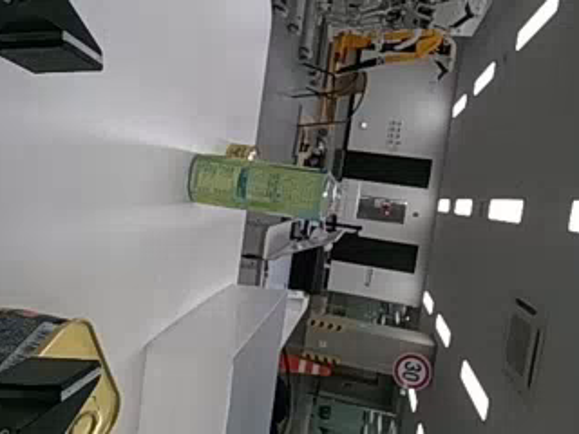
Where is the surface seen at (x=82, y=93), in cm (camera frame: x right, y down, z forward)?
(-13.5, -8.1, 25.5)

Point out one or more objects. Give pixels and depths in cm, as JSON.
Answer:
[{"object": "tin", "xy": [76, 342], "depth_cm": 21.3}]

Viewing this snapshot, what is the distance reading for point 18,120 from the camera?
0.697ft

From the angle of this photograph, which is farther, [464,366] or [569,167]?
[464,366]

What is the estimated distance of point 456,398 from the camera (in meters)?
5.487

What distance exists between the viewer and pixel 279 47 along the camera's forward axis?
350.5 centimetres

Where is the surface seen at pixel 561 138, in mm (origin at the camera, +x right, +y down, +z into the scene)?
(2679, -776, 3798)

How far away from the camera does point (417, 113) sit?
299.19 inches

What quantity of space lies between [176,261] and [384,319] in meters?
8.491

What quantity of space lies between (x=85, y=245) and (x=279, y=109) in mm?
3669

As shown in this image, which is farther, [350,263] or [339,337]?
[350,263]

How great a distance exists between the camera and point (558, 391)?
10.596ft

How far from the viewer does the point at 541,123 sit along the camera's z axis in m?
4.251

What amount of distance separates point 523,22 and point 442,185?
10.711 feet

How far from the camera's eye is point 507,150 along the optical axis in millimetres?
5042

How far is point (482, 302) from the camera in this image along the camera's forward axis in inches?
203.78

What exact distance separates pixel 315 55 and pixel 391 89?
3.445m

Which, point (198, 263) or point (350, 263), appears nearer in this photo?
point (198, 263)
